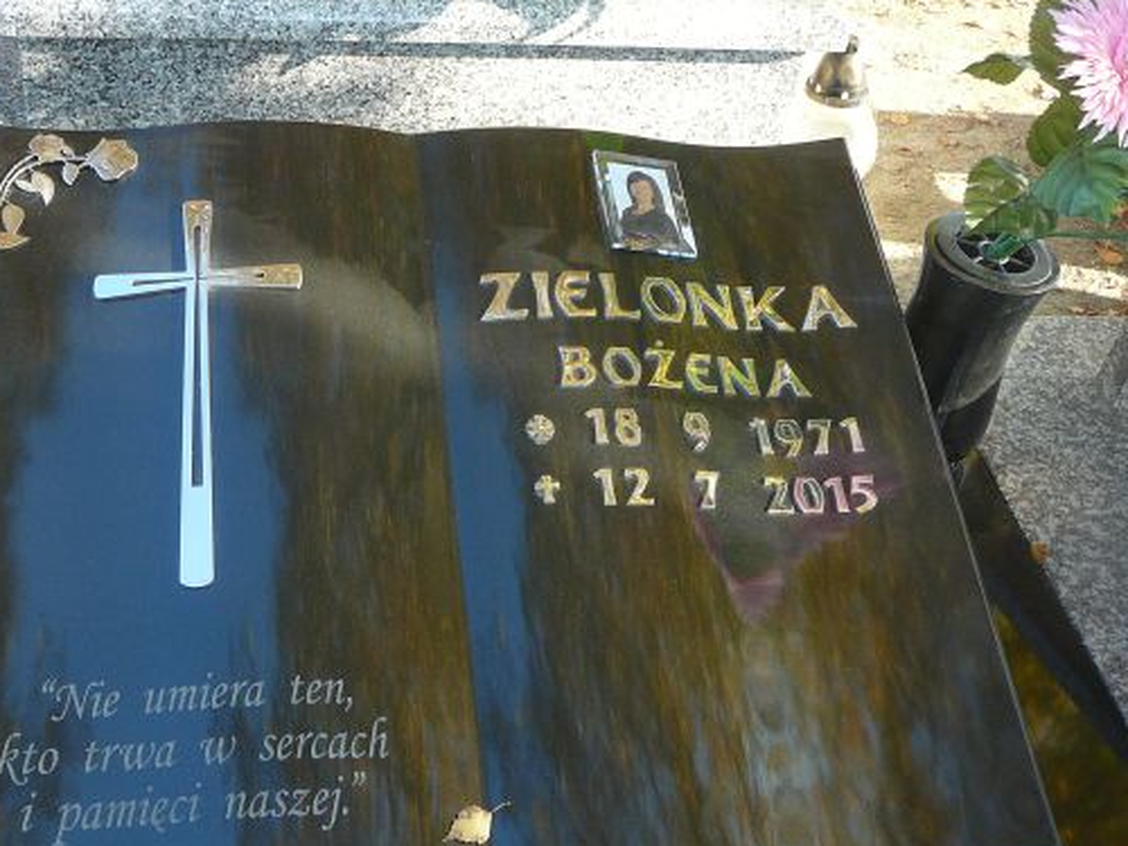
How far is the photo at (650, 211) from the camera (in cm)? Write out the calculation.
Opposite edges: (644, 157), (644, 252)
Real size ≈ 9.9 cm
Size in pixels = 252 - 157 = 95 px
Focal length ≈ 1460 px
Distance = focal length × real size / size in pixels = 1460 × 9.9 / 95 = 152.1 cm
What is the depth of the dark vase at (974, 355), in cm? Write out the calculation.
Opposite edges: (1047, 242), (946, 457)
Real size ≈ 26.2 cm
Size in pixels = √((1047 - 946)² + (457 - 242)²) = 238 px
Distance = focal length × real size / size in pixels = 1460 × 26.2 / 238 = 160.7 cm
